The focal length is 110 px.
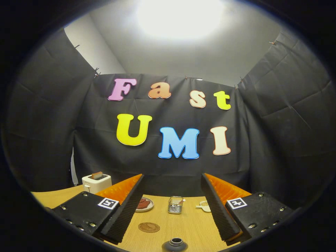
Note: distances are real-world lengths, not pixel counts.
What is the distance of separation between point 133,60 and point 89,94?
1820 mm

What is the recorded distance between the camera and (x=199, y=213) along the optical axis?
1.340 feet

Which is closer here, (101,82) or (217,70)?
(101,82)

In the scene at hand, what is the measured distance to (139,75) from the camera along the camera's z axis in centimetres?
123.5

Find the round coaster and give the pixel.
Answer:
[149, 227]

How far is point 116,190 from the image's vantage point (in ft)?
0.31

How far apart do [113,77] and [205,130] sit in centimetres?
133.9

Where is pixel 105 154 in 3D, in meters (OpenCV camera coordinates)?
(-0.566, 0.283, 0.886)

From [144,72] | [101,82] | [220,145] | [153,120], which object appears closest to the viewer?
[220,145]

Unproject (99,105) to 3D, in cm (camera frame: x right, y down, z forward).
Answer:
(-76.1, -26.5, 108.6)

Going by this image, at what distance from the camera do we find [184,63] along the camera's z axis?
215.2 cm

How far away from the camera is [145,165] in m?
0.85

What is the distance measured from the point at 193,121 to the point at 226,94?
539mm

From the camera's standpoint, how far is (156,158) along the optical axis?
0.86 meters

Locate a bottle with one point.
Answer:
(174, 244)

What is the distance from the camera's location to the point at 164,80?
118.1 cm

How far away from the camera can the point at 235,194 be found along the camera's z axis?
0.08m

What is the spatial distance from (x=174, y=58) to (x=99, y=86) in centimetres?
174.7

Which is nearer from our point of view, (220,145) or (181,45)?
(220,145)
